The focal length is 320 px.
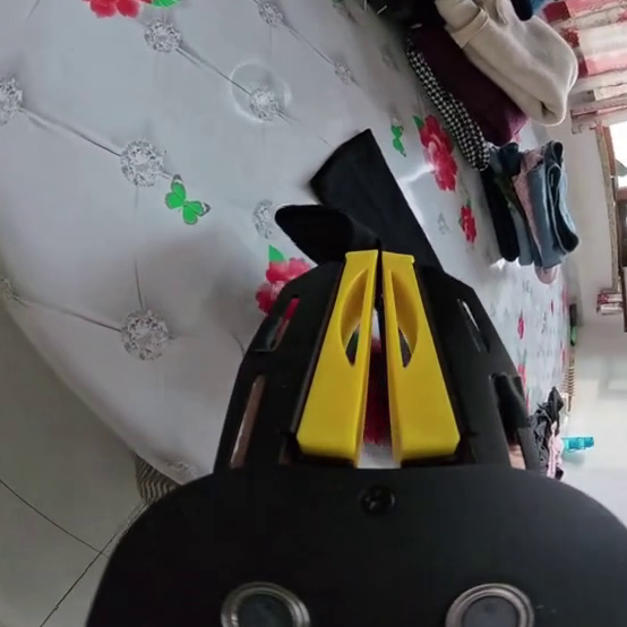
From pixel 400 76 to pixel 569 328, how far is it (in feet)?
8.766

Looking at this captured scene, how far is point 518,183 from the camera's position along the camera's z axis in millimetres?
609

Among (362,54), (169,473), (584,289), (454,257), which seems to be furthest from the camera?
(584,289)

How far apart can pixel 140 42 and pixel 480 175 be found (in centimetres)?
79.3

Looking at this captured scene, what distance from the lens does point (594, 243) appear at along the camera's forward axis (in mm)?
1696

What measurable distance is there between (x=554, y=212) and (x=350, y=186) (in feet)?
1.856

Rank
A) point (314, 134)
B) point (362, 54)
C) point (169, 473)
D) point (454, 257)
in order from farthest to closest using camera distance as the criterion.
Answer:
point (454, 257)
point (362, 54)
point (314, 134)
point (169, 473)

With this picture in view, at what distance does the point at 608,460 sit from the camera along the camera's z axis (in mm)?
1463

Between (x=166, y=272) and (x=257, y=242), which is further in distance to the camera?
(x=257, y=242)

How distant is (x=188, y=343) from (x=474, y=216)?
67.5 centimetres

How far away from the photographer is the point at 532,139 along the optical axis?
4.051 ft

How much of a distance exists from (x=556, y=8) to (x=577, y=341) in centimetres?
259.0

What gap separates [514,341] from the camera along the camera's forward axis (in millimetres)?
894

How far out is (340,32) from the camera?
35.5 centimetres

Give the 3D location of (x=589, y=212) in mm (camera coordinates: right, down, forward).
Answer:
(1878, -637, 1564)

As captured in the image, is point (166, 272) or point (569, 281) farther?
point (569, 281)

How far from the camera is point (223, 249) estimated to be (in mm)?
287

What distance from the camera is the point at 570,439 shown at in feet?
5.526

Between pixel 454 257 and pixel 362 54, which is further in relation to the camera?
pixel 454 257

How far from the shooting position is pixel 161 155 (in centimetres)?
23.9

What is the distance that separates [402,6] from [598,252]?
2.406 metres

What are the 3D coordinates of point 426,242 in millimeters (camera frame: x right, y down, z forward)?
(190, -118, 508)

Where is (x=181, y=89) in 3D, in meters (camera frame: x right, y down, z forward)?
(-0.134, -0.196, 0.240)
